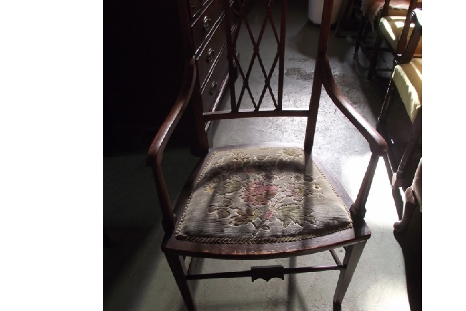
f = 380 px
Operator: What's the z-distance of point (268,167) from the camera? Roughly is fine.
Robot: 105 centimetres
Operator: How much distance separates the camera from the floral needlepoint seat cover seen at (262,199)? Roughly is fine.
Robot: 96 centimetres
Operator: Is the wooden armchair seen at (258,171) more distant from the camera than 260 centimetres?
Robot: No
Operator: Could you estimate how far point (348,79) is from the camera? Roughly is fine.
Robot: 228 centimetres
Operator: quick q: point (239,289) under 200 centimetres from the cam?
Robot: Yes
Operator: At what distance from the camera does point (252,205) appear? Roughly is fine.
Robot: 95 centimetres
Operator: how far is it the wooden armchair seen at (258,171) to the floral needlepoint seat cover seen at (262,199)
Roughly is fine.
Robot: 10 centimetres
